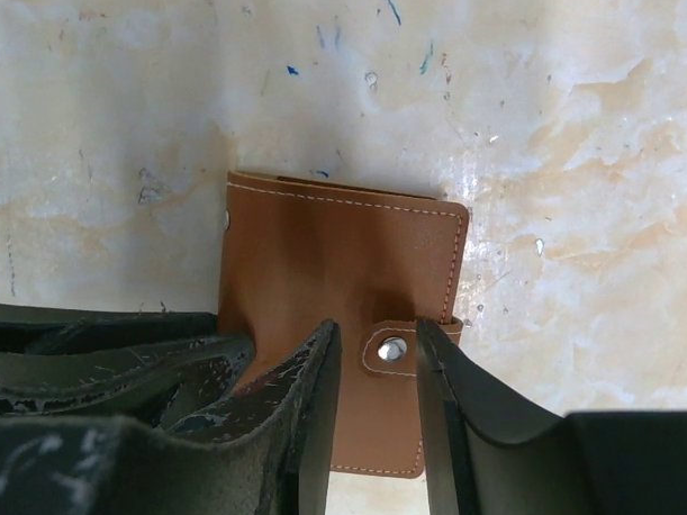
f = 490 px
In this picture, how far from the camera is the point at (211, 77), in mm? 162 mm
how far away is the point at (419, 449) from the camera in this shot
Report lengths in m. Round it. 0.18 m
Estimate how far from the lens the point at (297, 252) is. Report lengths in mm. 165 mm
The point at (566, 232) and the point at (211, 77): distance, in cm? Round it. 13 cm
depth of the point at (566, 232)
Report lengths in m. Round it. 0.17 m
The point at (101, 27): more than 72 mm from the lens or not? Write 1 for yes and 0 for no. 1
